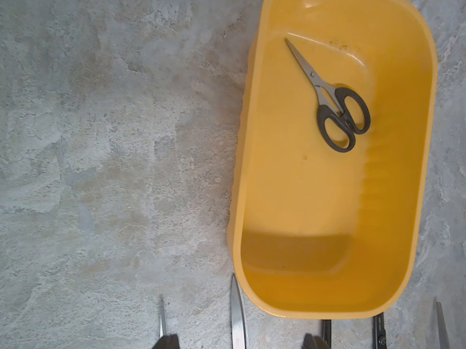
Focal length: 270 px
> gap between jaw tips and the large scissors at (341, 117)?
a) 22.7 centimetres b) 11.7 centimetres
a) 22.7 centimetres
